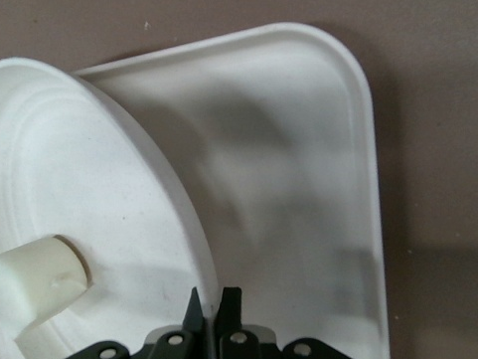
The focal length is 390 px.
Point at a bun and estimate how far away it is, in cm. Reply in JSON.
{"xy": [36, 281], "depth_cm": 18.1}
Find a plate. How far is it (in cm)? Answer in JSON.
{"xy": [61, 186], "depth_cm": 19.1}
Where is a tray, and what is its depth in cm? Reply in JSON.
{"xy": [319, 177], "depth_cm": 15.9}
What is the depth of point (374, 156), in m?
0.15
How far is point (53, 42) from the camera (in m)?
0.22
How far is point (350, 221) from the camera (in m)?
0.16
